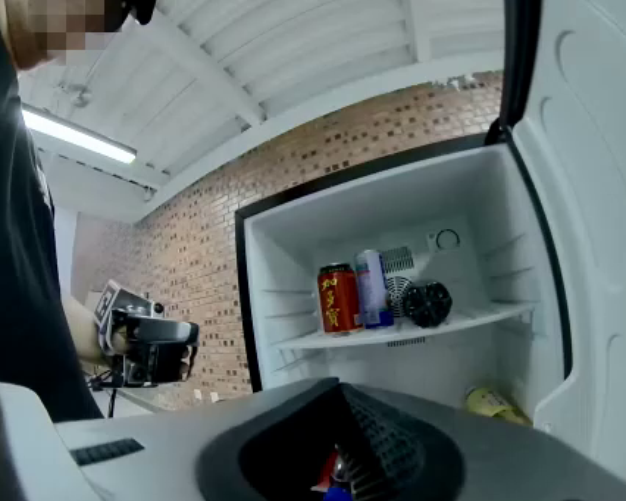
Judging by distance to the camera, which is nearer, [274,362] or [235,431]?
[235,431]

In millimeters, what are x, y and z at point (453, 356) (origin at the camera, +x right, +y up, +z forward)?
(279, -211, 360)

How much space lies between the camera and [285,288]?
0.389 meters

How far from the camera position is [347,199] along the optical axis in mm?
321

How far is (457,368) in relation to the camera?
0.350 metres

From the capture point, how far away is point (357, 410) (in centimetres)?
8.0

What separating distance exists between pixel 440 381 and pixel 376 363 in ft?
0.453

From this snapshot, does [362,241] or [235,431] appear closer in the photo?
[235,431]

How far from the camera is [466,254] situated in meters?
0.379

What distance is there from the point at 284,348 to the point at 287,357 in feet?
0.077

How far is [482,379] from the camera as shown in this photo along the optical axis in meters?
0.323

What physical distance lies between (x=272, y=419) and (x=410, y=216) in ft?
1.310

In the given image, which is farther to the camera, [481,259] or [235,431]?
[481,259]

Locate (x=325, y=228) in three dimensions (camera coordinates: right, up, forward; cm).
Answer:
(2.2, 4.0, 40.2)

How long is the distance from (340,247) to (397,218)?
14.5 cm

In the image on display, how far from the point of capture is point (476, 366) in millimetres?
335

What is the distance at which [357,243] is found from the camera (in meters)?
0.470

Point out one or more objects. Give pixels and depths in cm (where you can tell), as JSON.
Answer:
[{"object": "yellowish bottle", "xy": [495, 406], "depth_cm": 24.3}, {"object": "red can", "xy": [335, 300]}, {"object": "blue-white can", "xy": [373, 287], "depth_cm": 37.2}]
